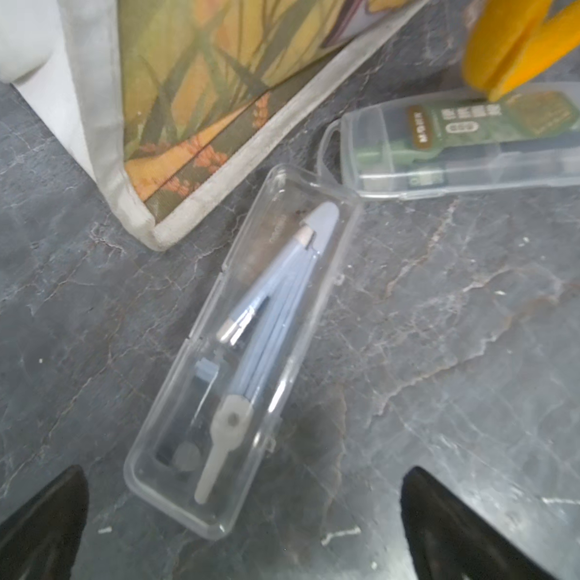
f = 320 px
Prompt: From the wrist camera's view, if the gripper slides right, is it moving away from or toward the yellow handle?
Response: toward

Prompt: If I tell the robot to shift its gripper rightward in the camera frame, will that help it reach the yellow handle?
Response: yes

